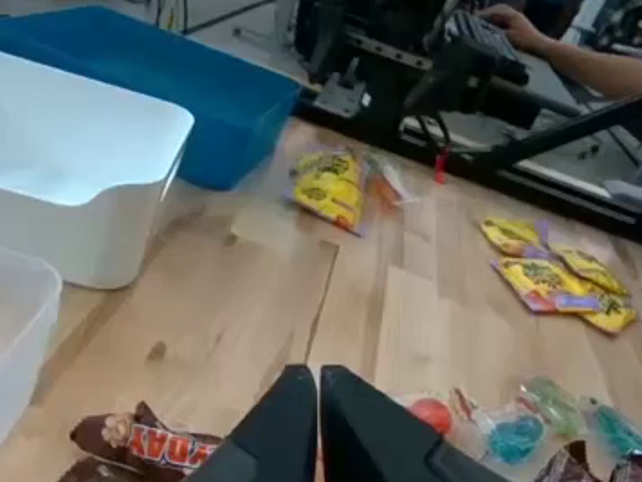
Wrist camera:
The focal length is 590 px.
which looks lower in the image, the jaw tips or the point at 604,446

the point at 604,446

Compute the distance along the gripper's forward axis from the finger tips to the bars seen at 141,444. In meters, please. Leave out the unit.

0.118

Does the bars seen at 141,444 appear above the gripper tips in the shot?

no

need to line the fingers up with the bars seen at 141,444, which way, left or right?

left

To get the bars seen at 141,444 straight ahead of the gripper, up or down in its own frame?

down

